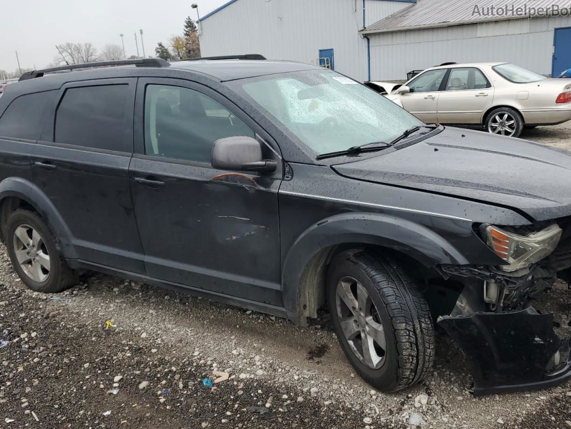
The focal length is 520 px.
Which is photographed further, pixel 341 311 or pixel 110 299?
pixel 110 299

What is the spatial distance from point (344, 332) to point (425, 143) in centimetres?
134

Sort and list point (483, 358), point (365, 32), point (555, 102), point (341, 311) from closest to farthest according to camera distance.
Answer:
point (483, 358) < point (341, 311) < point (555, 102) < point (365, 32)

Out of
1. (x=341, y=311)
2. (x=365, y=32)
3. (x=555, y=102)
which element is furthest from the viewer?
(x=365, y=32)

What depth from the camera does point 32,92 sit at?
4326 mm

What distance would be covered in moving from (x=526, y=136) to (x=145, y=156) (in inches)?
369

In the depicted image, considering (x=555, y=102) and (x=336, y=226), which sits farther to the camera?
(x=555, y=102)

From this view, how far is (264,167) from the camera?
2944 mm

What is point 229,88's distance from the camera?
3.22 metres

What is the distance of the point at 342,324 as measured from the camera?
305 centimetres

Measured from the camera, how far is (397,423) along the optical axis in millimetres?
2707

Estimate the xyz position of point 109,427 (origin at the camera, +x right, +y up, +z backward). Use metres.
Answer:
(-0.98, -1.19, -2.90)

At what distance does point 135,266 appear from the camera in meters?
3.82

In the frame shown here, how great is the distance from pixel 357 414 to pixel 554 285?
1.90m

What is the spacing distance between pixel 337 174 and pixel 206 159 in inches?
35.9

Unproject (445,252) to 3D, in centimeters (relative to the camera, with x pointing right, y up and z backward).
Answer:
(76, -18, -244)

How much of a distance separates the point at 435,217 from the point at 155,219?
1.94m

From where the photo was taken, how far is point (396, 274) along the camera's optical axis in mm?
2740

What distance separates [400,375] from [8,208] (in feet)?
12.1

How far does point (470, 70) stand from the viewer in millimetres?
10373

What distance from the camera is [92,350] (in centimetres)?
371

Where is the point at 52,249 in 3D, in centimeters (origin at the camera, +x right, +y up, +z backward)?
(-192, -29, -433)

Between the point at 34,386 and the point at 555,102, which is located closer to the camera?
the point at 34,386
